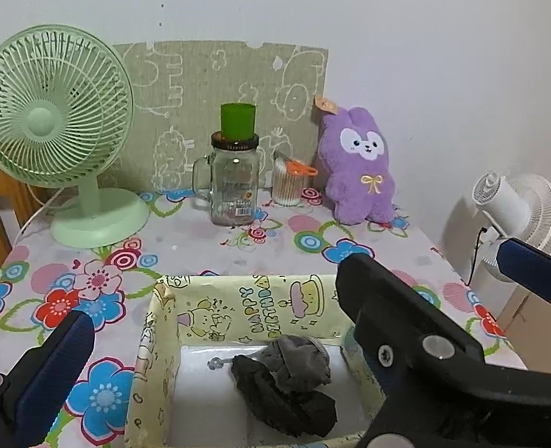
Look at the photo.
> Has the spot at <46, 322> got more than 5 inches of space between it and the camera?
yes
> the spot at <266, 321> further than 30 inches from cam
no
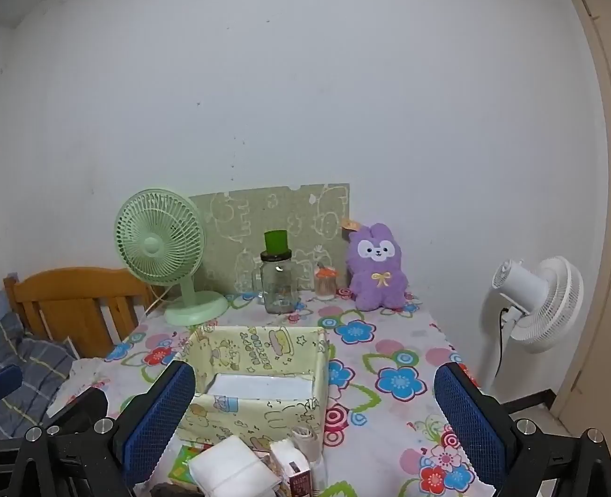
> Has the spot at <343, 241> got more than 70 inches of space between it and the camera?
no
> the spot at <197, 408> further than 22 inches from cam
no
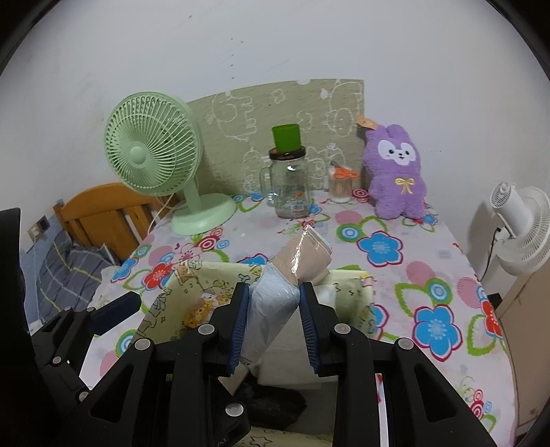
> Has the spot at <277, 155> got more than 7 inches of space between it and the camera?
yes
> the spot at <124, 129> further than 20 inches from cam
no
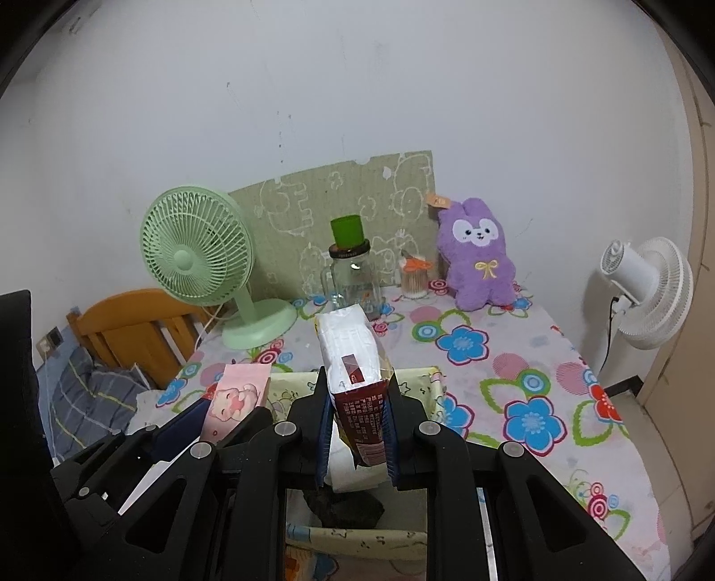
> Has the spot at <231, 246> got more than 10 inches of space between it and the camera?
yes
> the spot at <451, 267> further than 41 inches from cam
no
